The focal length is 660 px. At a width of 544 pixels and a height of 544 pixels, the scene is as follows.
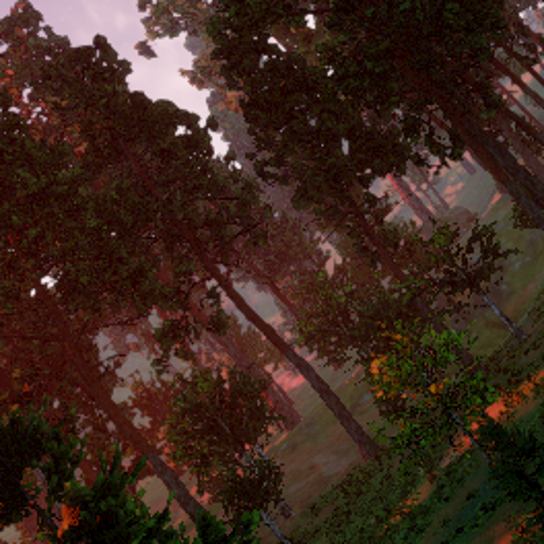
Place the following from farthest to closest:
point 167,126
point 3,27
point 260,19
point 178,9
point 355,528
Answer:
point 178,9 → point 3,27 → point 167,126 → point 260,19 → point 355,528

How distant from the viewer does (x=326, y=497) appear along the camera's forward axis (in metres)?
37.7

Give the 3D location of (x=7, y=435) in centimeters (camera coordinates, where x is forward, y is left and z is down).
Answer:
(1790, 586, 353)

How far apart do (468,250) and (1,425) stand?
911 inches

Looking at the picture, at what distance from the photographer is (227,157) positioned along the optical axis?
44.5 m

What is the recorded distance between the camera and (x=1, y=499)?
17798mm

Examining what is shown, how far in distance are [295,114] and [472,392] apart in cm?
2184

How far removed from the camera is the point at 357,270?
5702 centimetres

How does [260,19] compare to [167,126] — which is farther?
[167,126]

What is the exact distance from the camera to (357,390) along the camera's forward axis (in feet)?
172

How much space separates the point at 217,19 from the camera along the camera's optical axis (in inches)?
1339

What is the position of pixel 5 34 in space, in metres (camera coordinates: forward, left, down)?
(59.17, 22.36, -20.67)

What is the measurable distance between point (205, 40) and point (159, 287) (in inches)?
1452

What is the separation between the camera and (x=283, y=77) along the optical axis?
123ft

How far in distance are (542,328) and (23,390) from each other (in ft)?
81.0

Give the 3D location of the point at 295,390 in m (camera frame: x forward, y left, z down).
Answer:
(77.24, -3.21, 12.44)

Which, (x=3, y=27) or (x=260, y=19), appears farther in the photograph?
(x=3, y=27)

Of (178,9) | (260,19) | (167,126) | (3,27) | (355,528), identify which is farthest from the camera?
(178,9)

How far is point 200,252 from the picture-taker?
130 feet

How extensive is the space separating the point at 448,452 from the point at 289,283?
1885 inches

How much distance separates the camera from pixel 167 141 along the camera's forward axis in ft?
132

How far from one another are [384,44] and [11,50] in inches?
1667

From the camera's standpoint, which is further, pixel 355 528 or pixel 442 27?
pixel 355 528
